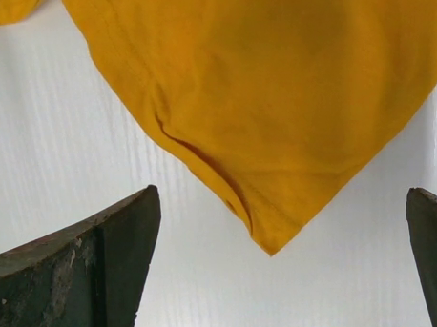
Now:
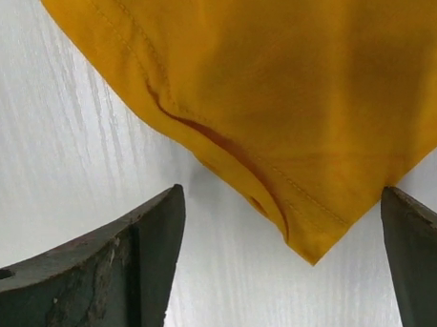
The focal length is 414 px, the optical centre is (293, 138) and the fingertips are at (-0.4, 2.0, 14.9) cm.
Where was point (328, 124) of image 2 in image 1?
[281, 149]
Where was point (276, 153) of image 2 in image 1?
[245, 168]
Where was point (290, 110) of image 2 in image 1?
[254, 137]
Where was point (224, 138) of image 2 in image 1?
[208, 156]
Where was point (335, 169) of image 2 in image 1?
[287, 182]
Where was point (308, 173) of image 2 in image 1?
[268, 185]
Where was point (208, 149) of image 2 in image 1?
[197, 163]
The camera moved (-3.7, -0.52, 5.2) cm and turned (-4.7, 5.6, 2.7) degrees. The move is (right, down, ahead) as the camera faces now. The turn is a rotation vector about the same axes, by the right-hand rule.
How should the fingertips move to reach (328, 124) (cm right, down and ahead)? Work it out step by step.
In image 1: (281, 149)
Lens distortion: small
With the camera's turn undone = (281, 149) rotated by (4.7, -5.6, -2.7) degrees = (240, 116)
Disparity in x = 240 − 328 = -88 px
Pixels from centre = 240 − 293 = -53 px
Depth = (focal length × move right − pixels from centre × move ahead) / disparity = (414 × (-3.7) − (-53) × 5.2) / (-88) = (-1531.8 − (-275.6)) / (-88) = -1256.2 / (-88) = 14.3 cm
Right of the camera = (x − centre x) × depth / focal length = (328 − 293) × 14.3 / 414 = 1.2 cm
Down from the camera = (y − centre y) × depth / focal length = (124 − 138) × 14.3 / 414 = -0.5 cm
From the fingertips = (right, down, depth) − fingertips = (1.2, -0.5, 14.3) − (-0.4, 2.0, 14.9) = (1.6, -2.5, -0.6) cm
Between the fingers? no
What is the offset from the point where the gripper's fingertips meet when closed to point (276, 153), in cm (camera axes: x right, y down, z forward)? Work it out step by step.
In image 1: (245, 168)
Lens distortion: small
With the camera's turn undone = (245, 168) rotated by (4.7, -5.6, -2.7) degrees = (204, 137)
Disparity in x = 204 − 276 = -72 px
Pixels from centre = 204 − 293 = -89 px
Depth = (focal length × move right − pixels from centre × move ahead) / disparity = (414 × (-3.7) − (-89) × 5.2) / (-72) = (-1531.8 − (-462.8)) / (-72) = -1069 / (-72) = 14.8 cm
Right of the camera = (x − centre x) × depth / focal length = (276 − 293) × 14.8 / 414 = -0.6 cm
Down from the camera = (y − centre y) × depth / focal length = (153 − 138) × 14.8 / 414 = 0.5 cm
From the fingertips = (right, down, depth) − fingertips = (-0.6, 0.5, 14.8) − (-0.4, 2.0, 14.9) = (-0.2, -1.5, -0.1) cm
Between the fingers? maybe
